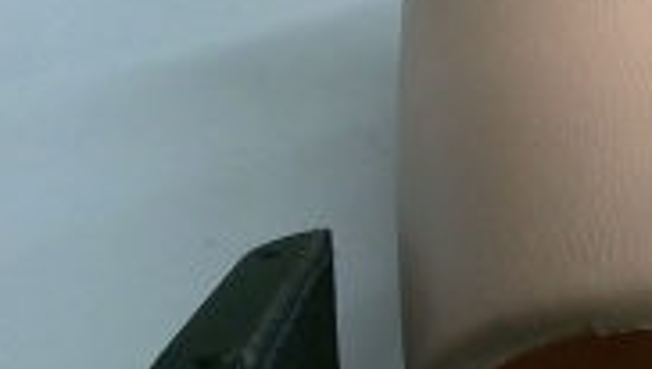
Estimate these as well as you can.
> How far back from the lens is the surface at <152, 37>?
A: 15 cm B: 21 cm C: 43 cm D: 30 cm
B
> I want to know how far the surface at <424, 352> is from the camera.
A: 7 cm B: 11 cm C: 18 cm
A
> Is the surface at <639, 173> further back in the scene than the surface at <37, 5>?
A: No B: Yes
A
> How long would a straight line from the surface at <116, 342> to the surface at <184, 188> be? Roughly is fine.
4 cm
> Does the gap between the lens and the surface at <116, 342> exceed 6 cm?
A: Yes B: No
A
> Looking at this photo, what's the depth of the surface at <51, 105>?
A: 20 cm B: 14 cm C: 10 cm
A
